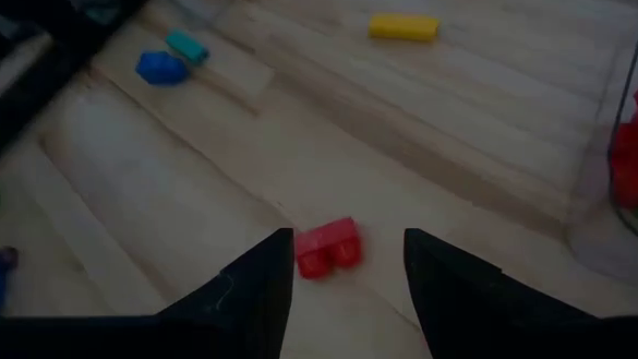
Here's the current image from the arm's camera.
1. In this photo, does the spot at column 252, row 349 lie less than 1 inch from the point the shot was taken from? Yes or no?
No
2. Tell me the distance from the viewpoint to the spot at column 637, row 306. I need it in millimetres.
About 255 millimetres
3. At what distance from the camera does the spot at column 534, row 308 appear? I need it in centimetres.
About 6.1 centimetres
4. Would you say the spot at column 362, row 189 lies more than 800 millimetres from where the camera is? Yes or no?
No
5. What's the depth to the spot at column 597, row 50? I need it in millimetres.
About 337 millimetres
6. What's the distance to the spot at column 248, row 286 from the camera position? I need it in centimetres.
About 6.9 centimetres
